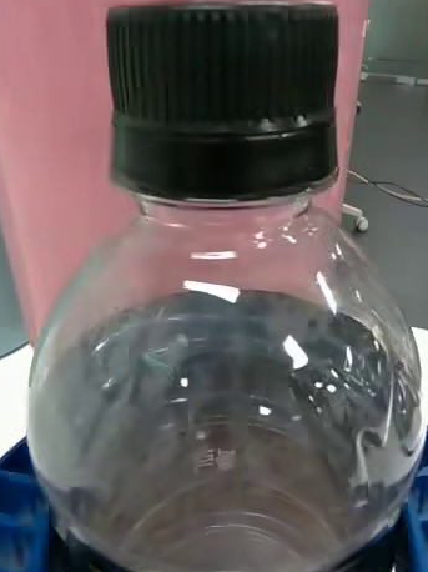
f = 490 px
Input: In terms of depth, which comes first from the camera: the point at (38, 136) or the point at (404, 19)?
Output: The point at (38, 136)
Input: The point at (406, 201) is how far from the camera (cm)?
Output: About 262.7 centimeters
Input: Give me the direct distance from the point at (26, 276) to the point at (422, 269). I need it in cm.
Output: About 205.3 centimeters
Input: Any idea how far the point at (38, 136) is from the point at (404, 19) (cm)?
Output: About 671.4 centimeters
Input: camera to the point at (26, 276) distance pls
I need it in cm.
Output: About 19.2 centimeters
